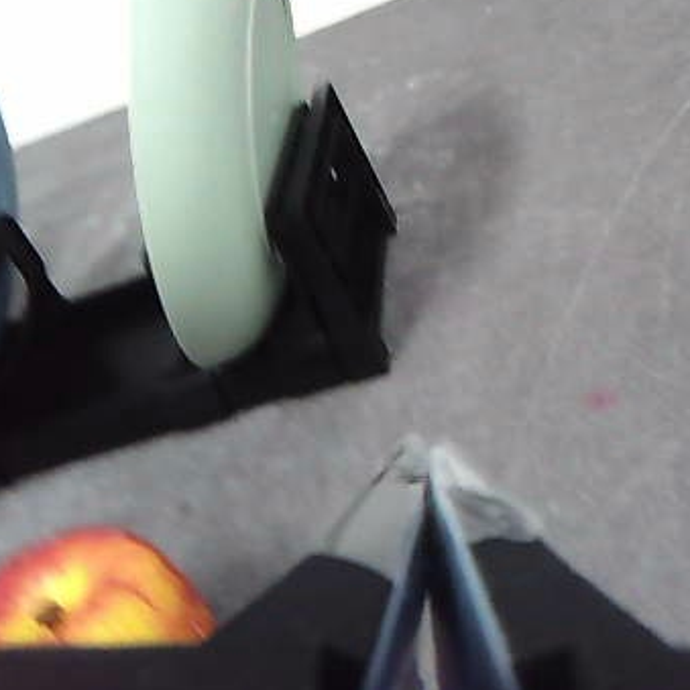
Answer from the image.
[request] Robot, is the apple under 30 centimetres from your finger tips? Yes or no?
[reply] yes
